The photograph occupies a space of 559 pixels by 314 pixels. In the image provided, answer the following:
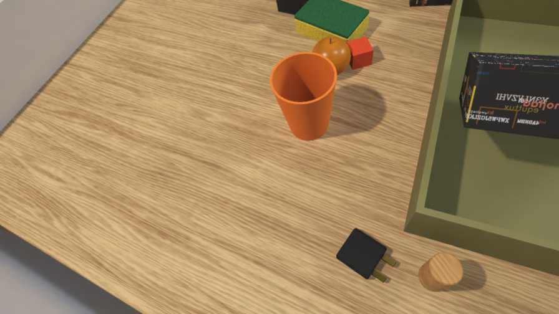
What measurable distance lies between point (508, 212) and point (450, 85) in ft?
0.662

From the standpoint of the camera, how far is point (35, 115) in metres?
0.615

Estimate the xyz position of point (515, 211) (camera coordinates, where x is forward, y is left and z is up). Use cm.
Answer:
(40.9, -28.7, -6.6)

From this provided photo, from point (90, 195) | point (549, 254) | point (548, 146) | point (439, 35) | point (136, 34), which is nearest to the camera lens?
point (549, 254)

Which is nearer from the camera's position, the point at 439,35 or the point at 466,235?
the point at 466,235

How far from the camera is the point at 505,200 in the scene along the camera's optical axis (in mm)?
417

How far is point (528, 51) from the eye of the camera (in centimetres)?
51.5

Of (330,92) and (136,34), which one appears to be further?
(136,34)

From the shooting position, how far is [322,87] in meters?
0.476

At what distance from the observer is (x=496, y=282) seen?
1.245 ft

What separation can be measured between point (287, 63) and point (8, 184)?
49.4 centimetres

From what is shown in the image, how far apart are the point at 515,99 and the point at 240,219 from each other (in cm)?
34.1

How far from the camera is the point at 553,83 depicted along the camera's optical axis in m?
0.306

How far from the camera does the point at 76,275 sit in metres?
0.625

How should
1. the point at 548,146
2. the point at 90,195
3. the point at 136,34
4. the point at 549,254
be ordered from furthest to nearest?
the point at 136,34 > the point at 90,195 > the point at 548,146 > the point at 549,254

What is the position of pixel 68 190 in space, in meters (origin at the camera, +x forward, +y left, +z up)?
(0.527, 0.330, -0.052)

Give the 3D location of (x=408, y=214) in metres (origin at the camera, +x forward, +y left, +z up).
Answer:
(0.416, -0.159, -0.070)

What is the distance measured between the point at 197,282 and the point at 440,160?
1.174 ft

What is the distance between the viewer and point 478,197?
424 millimetres

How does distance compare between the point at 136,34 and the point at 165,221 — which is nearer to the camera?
the point at 165,221

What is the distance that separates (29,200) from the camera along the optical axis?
0.529 meters

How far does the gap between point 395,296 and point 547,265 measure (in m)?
0.160

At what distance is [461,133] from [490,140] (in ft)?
0.117
